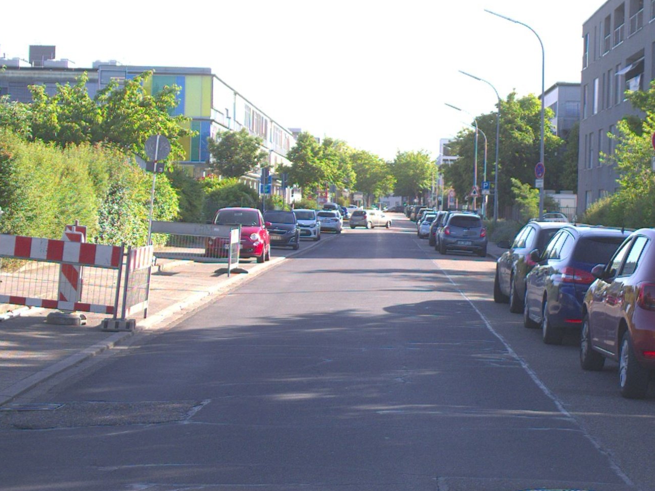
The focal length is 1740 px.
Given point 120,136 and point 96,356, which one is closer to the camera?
point 96,356

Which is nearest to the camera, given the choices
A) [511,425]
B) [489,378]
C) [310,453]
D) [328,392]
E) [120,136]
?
[310,453]

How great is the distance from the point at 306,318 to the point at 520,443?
1305cm

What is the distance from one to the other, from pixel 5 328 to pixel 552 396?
8303 mm

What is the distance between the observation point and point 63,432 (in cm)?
1276

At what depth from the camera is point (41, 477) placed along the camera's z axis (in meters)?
10.3

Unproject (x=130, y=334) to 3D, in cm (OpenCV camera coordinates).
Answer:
(-245, 109, 2161)

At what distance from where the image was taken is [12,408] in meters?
14.1

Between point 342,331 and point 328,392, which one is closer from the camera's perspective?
point 328,392

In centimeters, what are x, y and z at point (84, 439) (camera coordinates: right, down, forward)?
(-171, 135, 1226)

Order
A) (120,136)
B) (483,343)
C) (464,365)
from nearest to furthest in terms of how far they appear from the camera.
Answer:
(464,365) → (483,343) → (120,136)

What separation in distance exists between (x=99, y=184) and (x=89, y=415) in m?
26.2

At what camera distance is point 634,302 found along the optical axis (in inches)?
614

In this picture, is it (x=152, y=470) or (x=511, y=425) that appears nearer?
(x=152, y=470)

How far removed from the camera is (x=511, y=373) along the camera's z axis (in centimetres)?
1721

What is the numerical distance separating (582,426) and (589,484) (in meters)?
2.96

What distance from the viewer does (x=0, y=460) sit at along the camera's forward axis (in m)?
11.1

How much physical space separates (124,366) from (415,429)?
573cm

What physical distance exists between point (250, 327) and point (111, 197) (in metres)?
18.1

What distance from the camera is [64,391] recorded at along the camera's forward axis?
15408mm

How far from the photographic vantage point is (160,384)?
15.7 meters

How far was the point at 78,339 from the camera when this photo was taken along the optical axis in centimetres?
2057

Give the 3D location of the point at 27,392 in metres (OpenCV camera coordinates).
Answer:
(-2.59, 1.26, 15.04)
